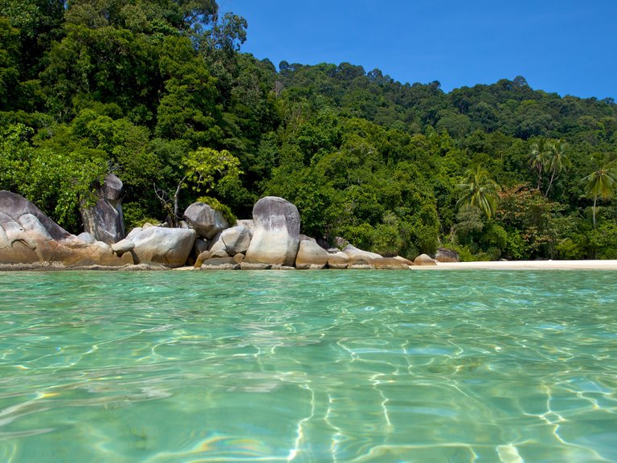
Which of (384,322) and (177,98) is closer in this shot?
(384,322)

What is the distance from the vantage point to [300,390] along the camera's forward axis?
2.54 meters

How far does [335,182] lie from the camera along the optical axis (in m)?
24.9

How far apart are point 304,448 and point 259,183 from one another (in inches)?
901

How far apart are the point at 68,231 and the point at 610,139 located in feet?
196

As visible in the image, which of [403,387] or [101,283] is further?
[101,283]

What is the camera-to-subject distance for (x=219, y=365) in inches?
122

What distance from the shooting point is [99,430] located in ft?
6.51

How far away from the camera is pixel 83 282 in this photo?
9589 millimetres

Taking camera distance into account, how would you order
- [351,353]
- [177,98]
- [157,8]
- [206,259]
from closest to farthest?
[351,353], [206,259], [177,98], [157,8]

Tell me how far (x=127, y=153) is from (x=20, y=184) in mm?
4349

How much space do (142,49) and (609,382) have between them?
26.3 meters

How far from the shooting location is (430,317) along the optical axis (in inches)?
205

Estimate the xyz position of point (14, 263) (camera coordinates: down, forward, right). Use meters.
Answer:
(0.93, 13.38, -8.55)

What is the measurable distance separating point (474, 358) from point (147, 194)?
1995 cm

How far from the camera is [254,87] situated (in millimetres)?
28596

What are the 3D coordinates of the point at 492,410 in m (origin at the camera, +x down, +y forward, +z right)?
(0.94, 2.16, 0.96)

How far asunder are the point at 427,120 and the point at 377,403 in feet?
218

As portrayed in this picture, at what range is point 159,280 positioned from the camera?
34.3 ft

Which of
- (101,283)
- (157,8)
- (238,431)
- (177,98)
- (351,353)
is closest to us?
(238,431)

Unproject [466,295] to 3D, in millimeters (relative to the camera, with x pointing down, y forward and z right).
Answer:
(1164, 7544, 2880)

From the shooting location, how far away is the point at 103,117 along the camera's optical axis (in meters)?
21.2
